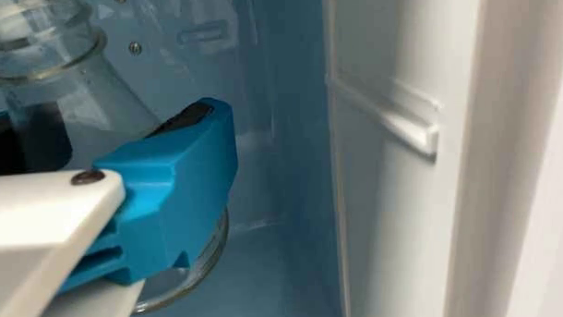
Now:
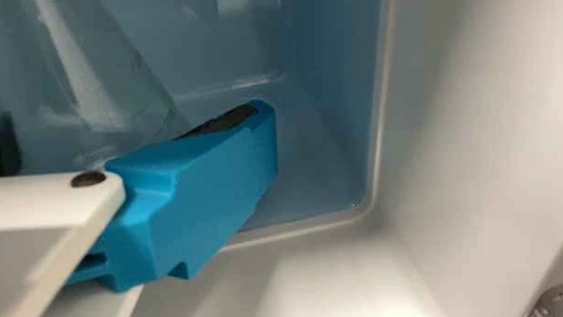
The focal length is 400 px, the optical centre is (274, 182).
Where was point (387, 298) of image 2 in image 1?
out of view
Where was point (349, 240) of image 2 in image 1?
out of view
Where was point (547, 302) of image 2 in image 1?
out of view
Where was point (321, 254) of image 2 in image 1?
out of view
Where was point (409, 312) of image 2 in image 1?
out of view
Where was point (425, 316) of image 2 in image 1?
out of view
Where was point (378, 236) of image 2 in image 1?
out of view
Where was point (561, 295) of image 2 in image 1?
out of view
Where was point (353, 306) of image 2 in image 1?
out of view
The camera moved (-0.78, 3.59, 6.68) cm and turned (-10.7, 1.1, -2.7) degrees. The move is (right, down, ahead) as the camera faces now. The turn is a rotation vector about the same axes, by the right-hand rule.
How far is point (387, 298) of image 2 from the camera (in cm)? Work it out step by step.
Same point in image 1: out of view, so can't triangulate
Depth ≈ 14.2 cm
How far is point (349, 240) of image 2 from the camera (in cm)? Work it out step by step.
Same point in image 1: out of view, so can't triangulate
Depth ≈ 16.0 cm
